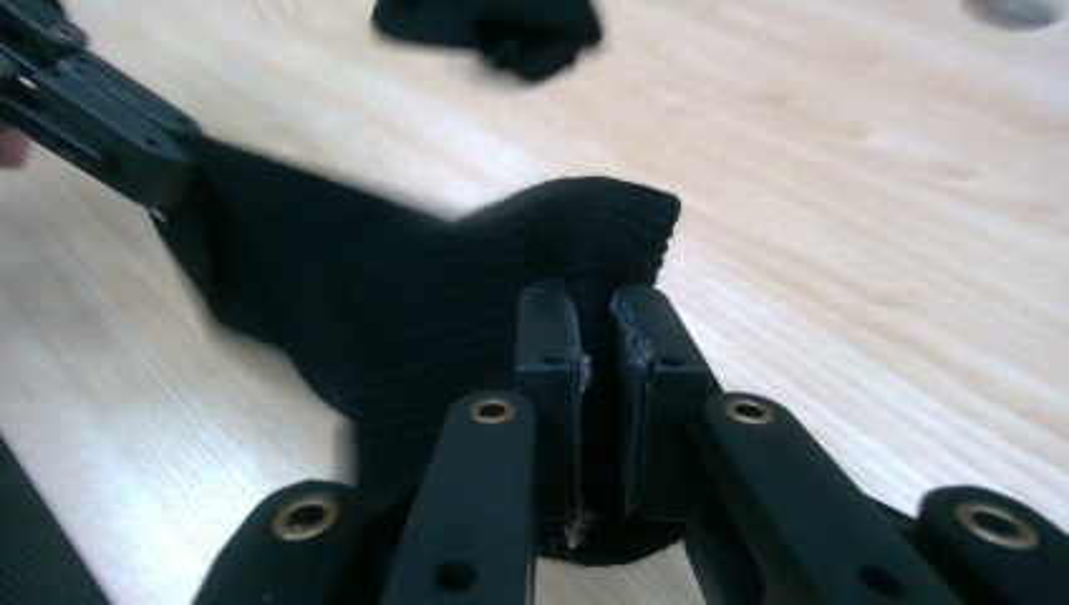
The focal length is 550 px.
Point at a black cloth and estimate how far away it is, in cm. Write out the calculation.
Position in the image: (528, 34)
Edge pixels: (414, 40), (598, 40)
Apparent span = 598 - 414 = 184 px
Real span ~ 11.0 cm
Depth = focal length * real span / apparent span = 550 * 11.0 / 184 = 32.9 cm
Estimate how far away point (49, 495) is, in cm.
18.7
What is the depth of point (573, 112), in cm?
29.3
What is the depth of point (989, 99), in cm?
29.1
